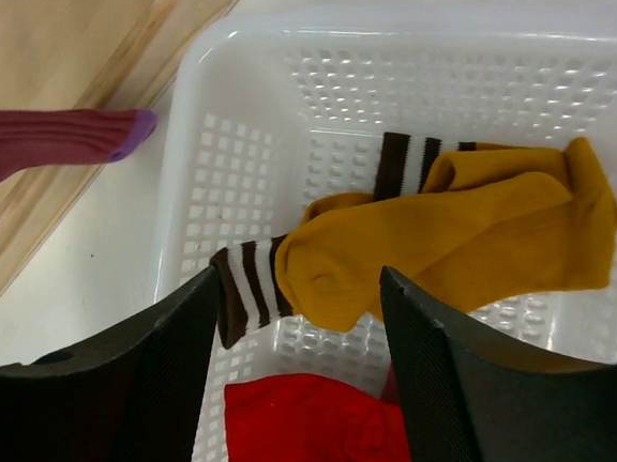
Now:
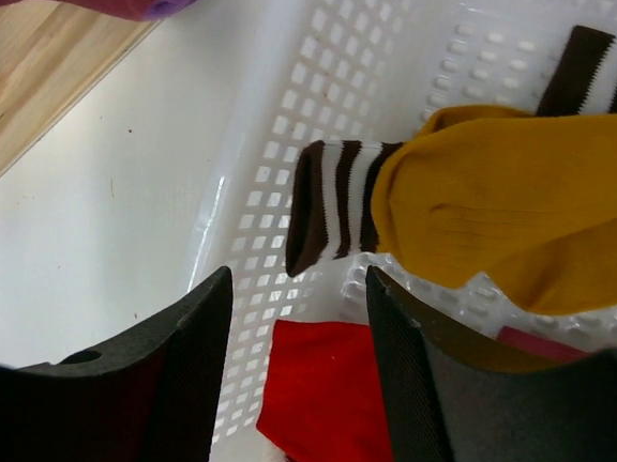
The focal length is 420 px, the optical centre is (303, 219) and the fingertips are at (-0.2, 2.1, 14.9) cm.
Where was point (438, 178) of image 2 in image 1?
[313, 256]
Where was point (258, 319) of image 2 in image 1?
[210, 387]
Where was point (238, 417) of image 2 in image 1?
out of view
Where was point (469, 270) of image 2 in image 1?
[353, 316]
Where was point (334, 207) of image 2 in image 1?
[248, 291]
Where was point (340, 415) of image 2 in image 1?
[284, 449]
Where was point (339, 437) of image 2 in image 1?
out of view
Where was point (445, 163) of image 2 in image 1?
[315, 245]
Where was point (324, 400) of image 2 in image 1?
[272, 440]
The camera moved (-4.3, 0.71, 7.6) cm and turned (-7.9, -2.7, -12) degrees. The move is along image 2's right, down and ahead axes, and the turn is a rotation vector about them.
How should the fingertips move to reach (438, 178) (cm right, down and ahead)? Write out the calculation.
Match in image 1: (313, 256)
Lens distortion: small
Without the rotation = (313, 256) rotated by (7.9, 2.7, 12) degrees = (331, 202)
Disparity in x = 331 − 438 = -107 px
Pixels from centre = 331 − 303 = 28 px
Depth = (focal length × move right − pixels from centre × move ahead) ÷ disparity = (420 × (-4.3) − 28 × 7.6) ÷ (-107) = (-1806 − 212.8) ÷ (-107) = -2018.8 ÷ (-107) = 18.9 cm
Right of the camera = (x − centre x) × depth ÷ focal length = (438 − 303) × 18.9 ÷ 420 = 6.1 cm
Down from the camera = (y − centre y) × depth ÷ focal length = (178 − 219) × 18.9 ÷ 420 = -1.8 cm
From the fingertips = (right, down, depth) − fingertips = (6.1, -1.8, 18.9) − (-0.2, 2.1, 14.9) = (6.3, -3.9, 4.0) cm
Between the fingers? no
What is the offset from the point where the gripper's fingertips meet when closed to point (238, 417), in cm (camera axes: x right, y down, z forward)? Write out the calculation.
Match in image 1: out of view, so can't triangulate
Estimated depth ≈ 23.0 cm
Right of the camera ≈ -3.6 cm
Down from the camera ≈ 11.0 cm
From the fingertips = (right, down, depth) − fingertips = (-3.6, 11.0, 23.0) − (-0.2, 2.1, 14.9) = (-3.4, 8.9, 8.1) cm
Between the fingers? no
